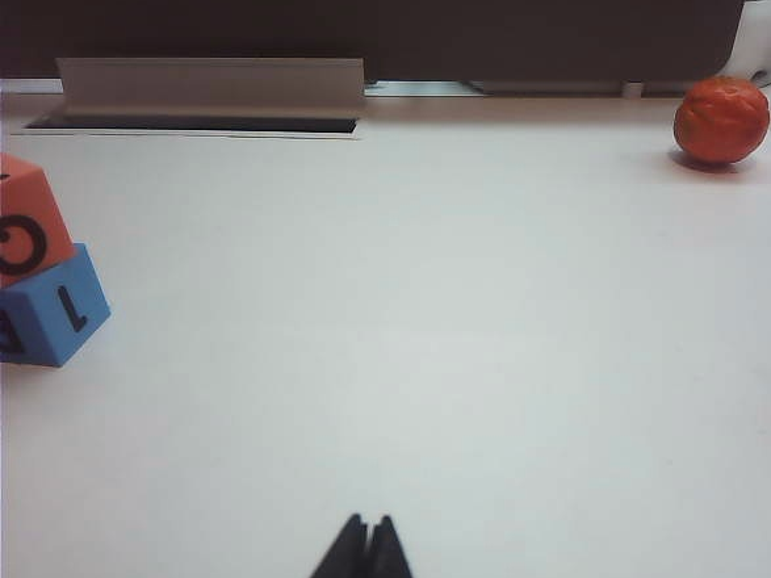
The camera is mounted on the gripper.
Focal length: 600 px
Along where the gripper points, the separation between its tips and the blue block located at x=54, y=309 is 21 centimetres.
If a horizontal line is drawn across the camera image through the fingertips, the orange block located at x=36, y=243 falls above it.
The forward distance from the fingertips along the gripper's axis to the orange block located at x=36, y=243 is 22 centimetres.
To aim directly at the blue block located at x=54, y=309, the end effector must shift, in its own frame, down.
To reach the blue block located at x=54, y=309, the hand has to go left.
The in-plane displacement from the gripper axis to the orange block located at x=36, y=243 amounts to 20 centimetres to the left and 5 centimetres down.
